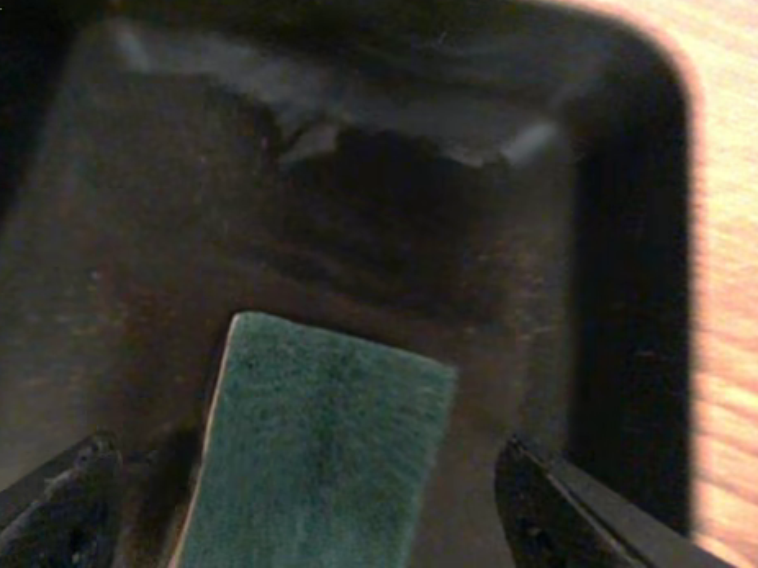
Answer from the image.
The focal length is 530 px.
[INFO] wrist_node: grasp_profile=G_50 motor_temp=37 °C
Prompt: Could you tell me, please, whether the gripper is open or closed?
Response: The gripper is open, with its two fingers spread apart.

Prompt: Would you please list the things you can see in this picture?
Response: I can see a green sponge-like block, a dark tray, two dark gripper fingers and a light wood-grained surface.

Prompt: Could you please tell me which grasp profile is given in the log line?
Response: The grasp profile in the log line is G_50.

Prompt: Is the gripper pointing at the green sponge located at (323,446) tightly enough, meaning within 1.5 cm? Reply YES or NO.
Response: NO.

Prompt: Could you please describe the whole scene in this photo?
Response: The camera looks down into a dark, rectangular tray with rounded corners, which holds a flat-topped green block that looks like a sponge. Two dark gripper fingers reach in from the lower left and lower right, on either side of the block. A light, wood-grained surface shows along the right side.

